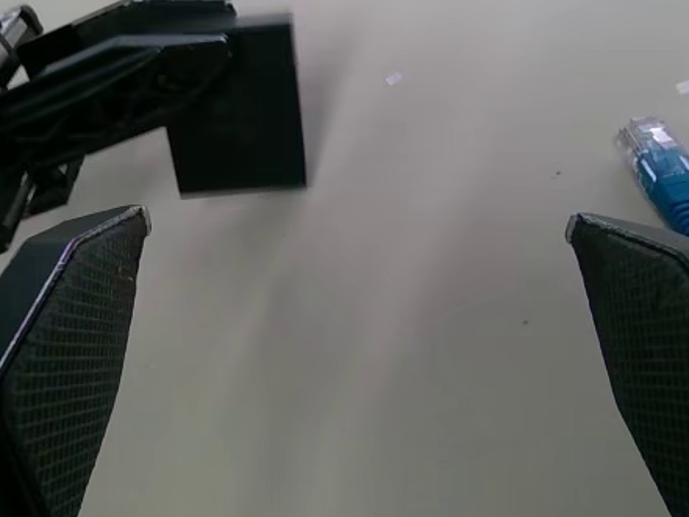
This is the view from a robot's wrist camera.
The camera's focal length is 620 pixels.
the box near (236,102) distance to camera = 0.18 m
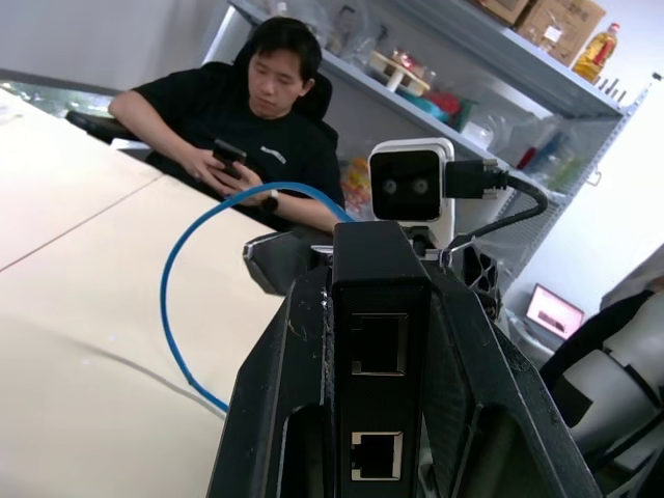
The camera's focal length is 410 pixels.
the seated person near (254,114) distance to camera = 1.09 m
